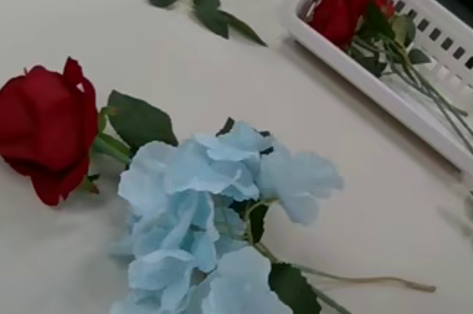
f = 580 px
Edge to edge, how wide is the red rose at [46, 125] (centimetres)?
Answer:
7.1 centimetres
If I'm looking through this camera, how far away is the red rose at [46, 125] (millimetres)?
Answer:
355 millimetres
